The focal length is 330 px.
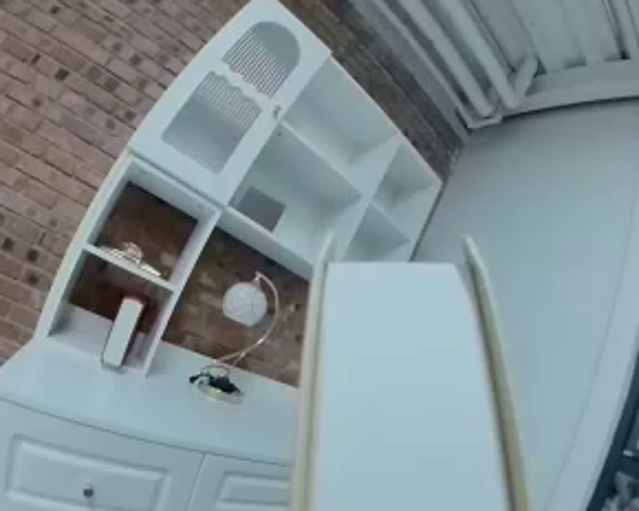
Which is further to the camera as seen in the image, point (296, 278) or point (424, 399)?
point (296, 278)

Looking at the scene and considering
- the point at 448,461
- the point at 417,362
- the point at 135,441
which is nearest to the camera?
the point at 448,461

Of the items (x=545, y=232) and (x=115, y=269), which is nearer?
(x=115, y=269)

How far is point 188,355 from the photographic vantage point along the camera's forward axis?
1118mm

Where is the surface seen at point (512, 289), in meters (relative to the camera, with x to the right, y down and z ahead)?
(0.786, 0.111, 1.219)

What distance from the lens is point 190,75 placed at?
2.982 ft

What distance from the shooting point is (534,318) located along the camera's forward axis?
1077mm

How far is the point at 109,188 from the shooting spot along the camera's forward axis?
0.824 meters

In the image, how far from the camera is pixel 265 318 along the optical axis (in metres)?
1.355

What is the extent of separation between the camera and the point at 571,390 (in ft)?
2.710

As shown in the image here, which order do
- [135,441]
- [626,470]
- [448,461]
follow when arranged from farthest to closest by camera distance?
[626,470] → [135,441] → [448,461]

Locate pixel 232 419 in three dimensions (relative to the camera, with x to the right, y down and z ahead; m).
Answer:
(-0.243, 0.414, 0.801)

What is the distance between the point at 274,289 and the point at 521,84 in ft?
5.420

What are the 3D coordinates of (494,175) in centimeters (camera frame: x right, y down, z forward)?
(91.8, -47.6, 167.5)

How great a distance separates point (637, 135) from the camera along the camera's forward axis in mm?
1143

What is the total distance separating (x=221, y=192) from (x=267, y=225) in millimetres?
172

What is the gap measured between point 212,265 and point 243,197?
34.3 cm

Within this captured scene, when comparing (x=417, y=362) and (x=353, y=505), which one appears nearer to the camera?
(x=353, y=505)

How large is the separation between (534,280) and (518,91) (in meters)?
1.079

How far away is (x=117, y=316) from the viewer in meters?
0.771

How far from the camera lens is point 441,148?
6.340 ft

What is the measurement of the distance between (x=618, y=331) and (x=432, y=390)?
48.00 inches

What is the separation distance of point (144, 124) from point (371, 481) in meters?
0.996
